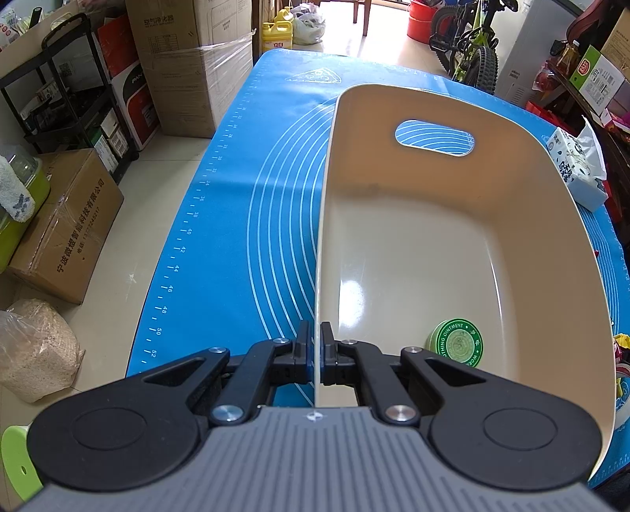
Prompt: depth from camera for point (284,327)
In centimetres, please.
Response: 22.9

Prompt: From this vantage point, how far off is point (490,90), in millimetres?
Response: 505

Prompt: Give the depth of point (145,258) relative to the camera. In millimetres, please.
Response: 718

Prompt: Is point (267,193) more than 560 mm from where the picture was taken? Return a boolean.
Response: false

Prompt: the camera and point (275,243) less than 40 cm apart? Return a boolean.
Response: true

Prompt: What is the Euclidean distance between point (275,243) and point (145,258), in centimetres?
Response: 63.0

